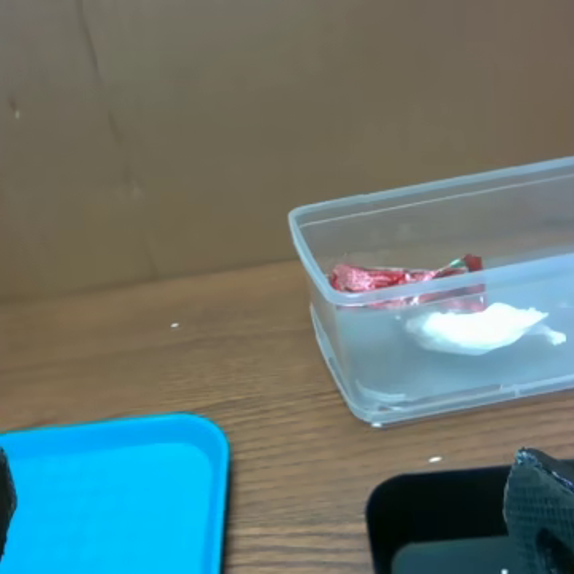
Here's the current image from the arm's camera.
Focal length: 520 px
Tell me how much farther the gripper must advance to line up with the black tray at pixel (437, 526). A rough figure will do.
119 mm
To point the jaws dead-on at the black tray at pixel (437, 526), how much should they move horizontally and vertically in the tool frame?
93 mm right and 154 mm down
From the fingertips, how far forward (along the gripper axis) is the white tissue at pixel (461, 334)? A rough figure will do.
218 mm
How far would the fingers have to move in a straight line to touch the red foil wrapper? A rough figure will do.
308 mm
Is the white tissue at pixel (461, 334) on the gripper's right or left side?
right
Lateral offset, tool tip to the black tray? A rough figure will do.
93 mm right
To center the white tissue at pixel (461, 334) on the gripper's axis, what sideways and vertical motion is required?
130 mm right and 96 mm down
